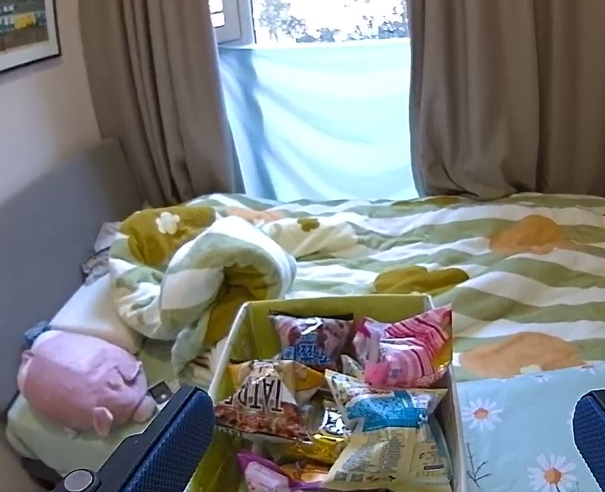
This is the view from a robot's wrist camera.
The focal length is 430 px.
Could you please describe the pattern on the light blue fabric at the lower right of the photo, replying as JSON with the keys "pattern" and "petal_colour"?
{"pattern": "daisy-like flowers", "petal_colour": "white"}
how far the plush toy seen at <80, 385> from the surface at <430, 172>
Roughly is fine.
I get 50 inches.
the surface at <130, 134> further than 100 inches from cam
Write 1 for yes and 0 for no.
0
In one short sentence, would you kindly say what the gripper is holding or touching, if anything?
The gripper does not appear to be holding anything.
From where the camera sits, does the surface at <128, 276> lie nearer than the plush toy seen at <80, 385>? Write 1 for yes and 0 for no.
0
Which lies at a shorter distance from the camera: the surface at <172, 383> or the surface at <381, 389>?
I'd say the surface at <381, 389>.
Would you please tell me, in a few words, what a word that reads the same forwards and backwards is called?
A palindrome
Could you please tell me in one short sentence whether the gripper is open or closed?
The gripper is open, with its two jaws spread wide apart.
